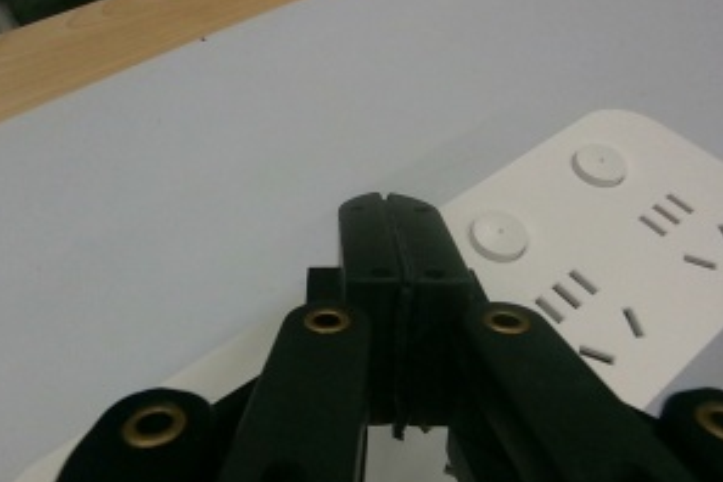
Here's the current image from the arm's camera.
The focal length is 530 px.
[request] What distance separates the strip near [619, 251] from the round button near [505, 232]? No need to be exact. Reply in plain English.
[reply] It comes to 3 cm.
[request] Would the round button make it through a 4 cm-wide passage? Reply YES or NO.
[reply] YES
